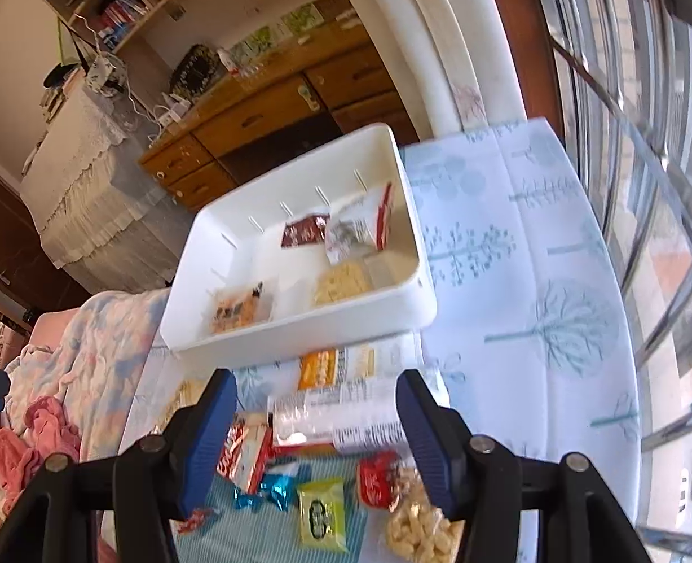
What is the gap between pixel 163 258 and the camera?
162.2 cm

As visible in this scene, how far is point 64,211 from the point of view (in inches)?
59.02

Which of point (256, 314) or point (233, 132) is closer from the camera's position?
point (256, 314)

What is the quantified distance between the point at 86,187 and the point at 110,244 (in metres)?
0.37

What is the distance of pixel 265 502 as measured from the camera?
290 mm

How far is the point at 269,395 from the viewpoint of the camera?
0.36 meters

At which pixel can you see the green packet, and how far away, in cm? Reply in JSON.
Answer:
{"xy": [322, 515], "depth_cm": 24.8}

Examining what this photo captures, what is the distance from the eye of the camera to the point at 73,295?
270.6cm

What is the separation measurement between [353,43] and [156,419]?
95.0 centimetres

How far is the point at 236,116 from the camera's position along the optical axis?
1.00 m

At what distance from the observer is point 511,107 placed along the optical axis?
15.58 inches

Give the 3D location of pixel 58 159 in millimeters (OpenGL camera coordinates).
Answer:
(-1548, 684, -1310)

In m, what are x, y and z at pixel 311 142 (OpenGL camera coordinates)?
(-0.149, 0.626, -1.464)

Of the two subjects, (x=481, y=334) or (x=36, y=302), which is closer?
(x=481, y=334)

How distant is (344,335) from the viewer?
321 mm

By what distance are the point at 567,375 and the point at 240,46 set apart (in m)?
1.64

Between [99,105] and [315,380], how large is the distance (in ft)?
5.12

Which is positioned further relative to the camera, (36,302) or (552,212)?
(36,302)
